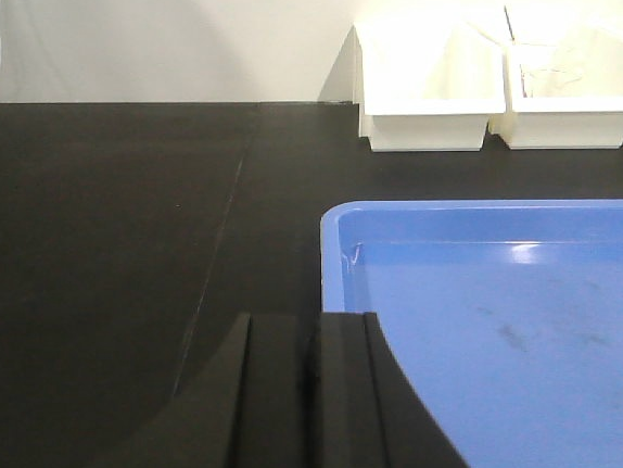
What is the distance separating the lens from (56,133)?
0.685 metres

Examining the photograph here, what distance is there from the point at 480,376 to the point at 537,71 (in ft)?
1.818

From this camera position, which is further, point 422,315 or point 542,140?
point 542,140

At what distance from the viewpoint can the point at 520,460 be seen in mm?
287

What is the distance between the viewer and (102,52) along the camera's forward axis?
2.442 feet

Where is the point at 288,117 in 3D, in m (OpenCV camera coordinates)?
(-0.032, -0.160, 0.734)

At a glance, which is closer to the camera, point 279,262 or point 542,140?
point 279,262

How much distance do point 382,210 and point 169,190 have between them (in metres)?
0.232

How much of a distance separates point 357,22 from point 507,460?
2.020ft

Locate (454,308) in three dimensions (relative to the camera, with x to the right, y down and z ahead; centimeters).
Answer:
(10.1, 5.3, 38.4)

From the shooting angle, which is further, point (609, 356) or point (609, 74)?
point (609, 74)

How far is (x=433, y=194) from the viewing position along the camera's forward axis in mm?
537

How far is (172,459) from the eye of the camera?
0.226 ft

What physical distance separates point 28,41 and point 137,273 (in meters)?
0.493

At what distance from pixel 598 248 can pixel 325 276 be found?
23.2 centimetres

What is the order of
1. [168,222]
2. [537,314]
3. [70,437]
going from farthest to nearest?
[168,222]
[537,314]
[70,437]

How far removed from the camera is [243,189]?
1.815ft

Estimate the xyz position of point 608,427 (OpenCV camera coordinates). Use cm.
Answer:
(16.2, 10.5, 30.1)

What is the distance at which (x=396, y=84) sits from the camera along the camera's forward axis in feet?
2.547

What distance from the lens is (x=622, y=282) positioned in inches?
15.93

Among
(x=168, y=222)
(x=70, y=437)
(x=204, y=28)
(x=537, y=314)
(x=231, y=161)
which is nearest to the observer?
(x=70, y=437)

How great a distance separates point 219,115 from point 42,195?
10.85 inches

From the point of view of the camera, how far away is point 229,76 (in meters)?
0.771
